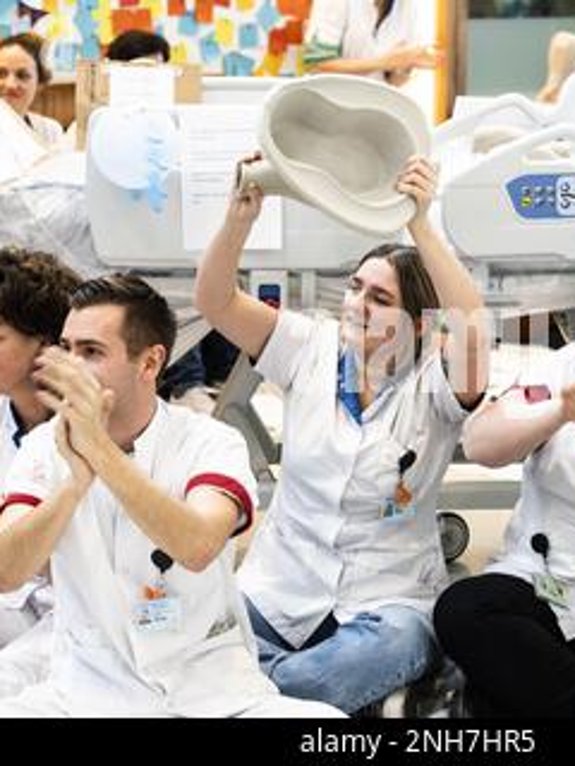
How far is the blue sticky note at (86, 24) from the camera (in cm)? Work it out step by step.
Edges: (85, 2), (87, 40)
True size ≈ 14.6 cm
Size in the image = √((87 − 85)² + (40 − 2)²) = 38 px
Focal length ≈ 1810 px
Depth = focal length × true size / size in the image = 1810 × 14.6 / 38 = 695.4 cm
